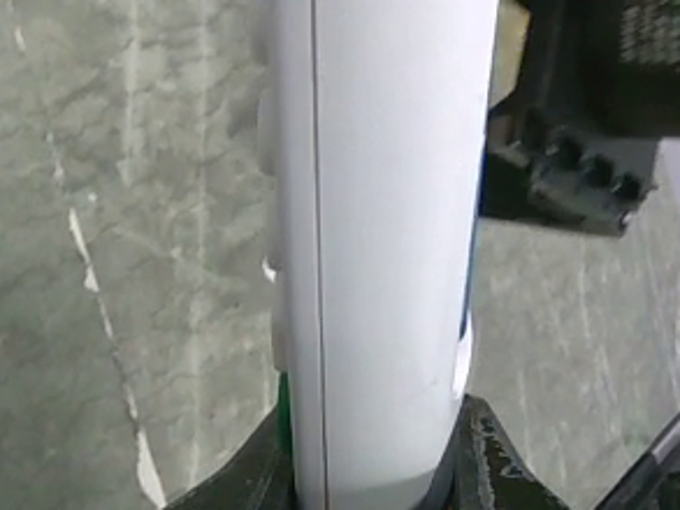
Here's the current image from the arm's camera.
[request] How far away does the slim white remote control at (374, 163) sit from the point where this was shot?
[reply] 8.4 cm
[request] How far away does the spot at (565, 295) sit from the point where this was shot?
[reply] 50.2 cm
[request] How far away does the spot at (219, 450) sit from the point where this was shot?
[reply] 27.2 cm
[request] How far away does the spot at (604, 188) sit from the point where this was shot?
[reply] 27.7 cm
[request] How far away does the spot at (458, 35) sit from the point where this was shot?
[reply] 8.0 cm
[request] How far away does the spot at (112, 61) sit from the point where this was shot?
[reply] 28.1 cm
